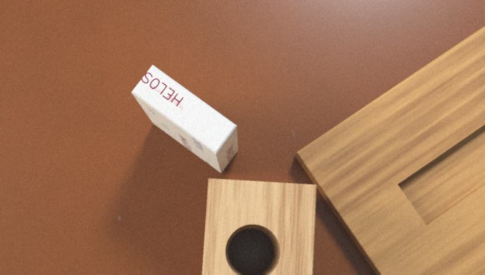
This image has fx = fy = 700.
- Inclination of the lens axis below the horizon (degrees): 81
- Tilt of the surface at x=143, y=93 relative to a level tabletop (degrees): 0
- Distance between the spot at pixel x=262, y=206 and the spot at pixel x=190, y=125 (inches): 2
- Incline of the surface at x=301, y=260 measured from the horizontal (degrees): 0
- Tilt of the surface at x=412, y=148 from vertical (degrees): 90
